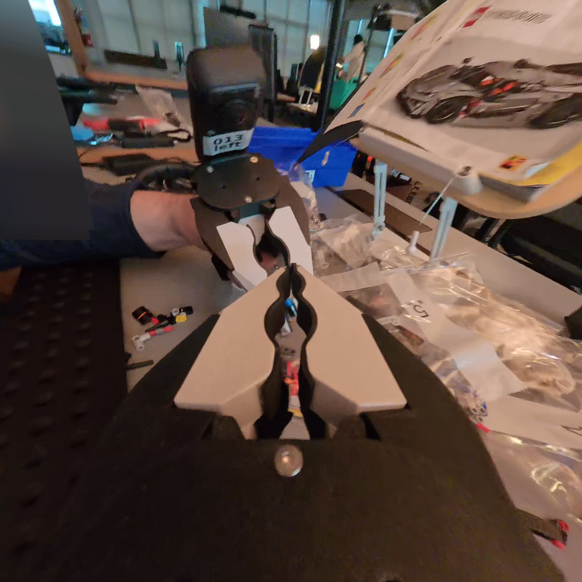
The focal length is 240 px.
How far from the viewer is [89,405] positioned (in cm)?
18.9

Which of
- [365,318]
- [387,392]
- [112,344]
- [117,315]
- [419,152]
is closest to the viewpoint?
[387,392]

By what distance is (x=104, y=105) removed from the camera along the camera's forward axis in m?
1.03

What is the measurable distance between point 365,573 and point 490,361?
0.893ft

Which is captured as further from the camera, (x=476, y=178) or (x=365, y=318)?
(x=476, y=178)

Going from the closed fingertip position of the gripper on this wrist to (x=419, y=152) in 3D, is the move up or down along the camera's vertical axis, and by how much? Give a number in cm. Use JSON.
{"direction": "up", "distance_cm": 14.9}

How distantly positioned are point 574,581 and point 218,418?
0.926 feet

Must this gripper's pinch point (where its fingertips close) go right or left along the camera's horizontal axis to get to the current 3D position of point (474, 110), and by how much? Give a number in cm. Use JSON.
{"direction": "right", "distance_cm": 20.7}

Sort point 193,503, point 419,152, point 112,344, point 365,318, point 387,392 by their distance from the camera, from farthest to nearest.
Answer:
point 419,152
point 112,344
point 365,318
point 387,392
point 193,503

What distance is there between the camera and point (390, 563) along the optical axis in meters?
0.04

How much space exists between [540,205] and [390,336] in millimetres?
245

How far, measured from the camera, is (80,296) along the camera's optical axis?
10.53 inches

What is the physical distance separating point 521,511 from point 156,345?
1.042 feet

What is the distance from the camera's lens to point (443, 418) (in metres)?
0.06

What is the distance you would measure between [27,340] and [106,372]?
0.09 metres

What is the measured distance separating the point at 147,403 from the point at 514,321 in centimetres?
40.0

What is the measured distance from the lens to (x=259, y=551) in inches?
1.52

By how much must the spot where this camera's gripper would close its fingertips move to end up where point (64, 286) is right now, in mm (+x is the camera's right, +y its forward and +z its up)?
(-256, 123, -10)

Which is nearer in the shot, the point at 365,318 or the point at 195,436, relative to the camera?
the point at 195,436

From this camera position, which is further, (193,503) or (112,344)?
(112,344)

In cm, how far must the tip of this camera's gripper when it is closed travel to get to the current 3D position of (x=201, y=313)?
18.9

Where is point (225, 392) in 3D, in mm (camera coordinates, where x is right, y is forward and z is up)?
(-18, 66, -27)

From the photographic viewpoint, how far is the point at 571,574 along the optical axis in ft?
0.54

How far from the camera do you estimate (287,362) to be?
0.25 meters

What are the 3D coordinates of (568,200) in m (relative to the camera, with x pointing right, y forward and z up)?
(0.236, 0.208, 0.077)

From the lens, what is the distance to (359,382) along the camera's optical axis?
6.9 centimetres

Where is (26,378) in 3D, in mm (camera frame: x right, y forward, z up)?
(-216, 199, -71)
